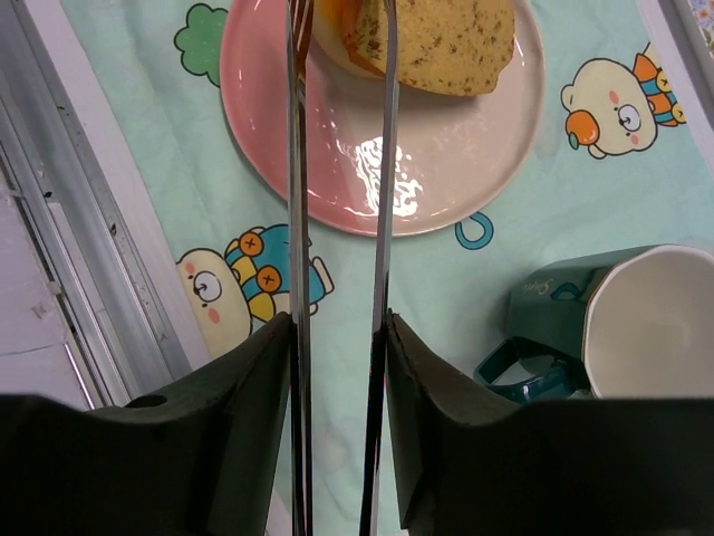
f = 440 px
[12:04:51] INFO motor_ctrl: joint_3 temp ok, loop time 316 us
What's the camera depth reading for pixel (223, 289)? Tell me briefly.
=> In camera coordinates, pixel (223, 289) has a depth of 27.5 cm.
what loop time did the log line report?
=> the loop time was 316 us.
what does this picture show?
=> a gripper reaching over a cartoon-print cloth toward a pink plate with some bread-like food on it, with a teal mug off to the side.
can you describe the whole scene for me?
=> a pink plate with a piece of speckled, bread-like food sits on a light green cloth printed with cartoon characters. a teal mug with a white inside lies on its side at the right, and there's a metal rail along the left. two long metal prongs with dark mounts reach in from the bottom.
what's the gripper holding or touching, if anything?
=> looks like the bread-like food on the plate
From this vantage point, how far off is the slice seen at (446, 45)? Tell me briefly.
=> The slice seen at (446, 45) lies at roughly 23.9 cm from the camera.
